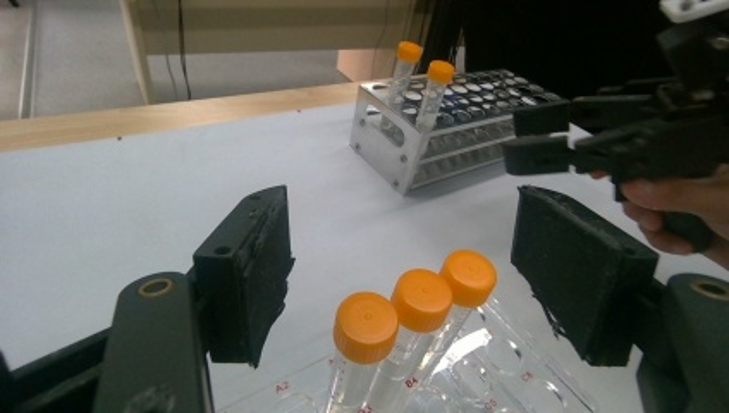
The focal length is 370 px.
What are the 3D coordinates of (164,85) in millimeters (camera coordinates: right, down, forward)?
(-795, -483, 1475)

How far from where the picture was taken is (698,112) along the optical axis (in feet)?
0.654

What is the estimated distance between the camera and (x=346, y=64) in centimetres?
229.0

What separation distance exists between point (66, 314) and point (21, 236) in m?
0.084

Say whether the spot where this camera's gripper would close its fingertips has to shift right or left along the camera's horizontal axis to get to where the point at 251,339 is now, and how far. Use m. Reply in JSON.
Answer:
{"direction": "left", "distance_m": 0.032}

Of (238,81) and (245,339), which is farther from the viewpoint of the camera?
(238,81)

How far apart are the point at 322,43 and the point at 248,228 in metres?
1.719

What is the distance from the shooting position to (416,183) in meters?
0.375

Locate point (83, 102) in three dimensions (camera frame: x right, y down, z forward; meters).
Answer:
(-1.271, -0.472, 1.675)

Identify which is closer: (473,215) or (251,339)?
(251,339)

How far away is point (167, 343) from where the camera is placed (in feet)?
0.175

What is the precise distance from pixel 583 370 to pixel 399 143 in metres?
0.235

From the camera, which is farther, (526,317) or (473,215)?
(473,215)

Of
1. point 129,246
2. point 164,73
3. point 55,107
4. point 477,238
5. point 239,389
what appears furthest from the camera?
point 55,107

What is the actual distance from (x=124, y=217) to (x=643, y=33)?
122.3cm

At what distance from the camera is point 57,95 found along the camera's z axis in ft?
5.514

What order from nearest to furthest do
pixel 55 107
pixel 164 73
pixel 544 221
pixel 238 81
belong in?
1. pixel 544 221
2. pixel 164 73
3. pixel 55 107
4. pixel 238 81

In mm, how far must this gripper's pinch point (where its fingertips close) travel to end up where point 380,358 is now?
44

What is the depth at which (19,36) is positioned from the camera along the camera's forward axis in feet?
6.814

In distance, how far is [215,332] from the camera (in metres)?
0.073

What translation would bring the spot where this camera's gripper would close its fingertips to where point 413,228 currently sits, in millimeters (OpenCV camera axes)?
(35, 12, 228)

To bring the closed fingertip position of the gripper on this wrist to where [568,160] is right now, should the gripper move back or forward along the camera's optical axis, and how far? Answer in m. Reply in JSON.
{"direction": "forward", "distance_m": 0.110}

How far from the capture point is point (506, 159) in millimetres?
239

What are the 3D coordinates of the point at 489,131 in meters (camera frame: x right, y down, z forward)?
(0.134, -0.080, 0.399)

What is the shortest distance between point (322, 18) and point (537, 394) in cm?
162.7

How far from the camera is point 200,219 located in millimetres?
307

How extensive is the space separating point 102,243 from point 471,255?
267 mm
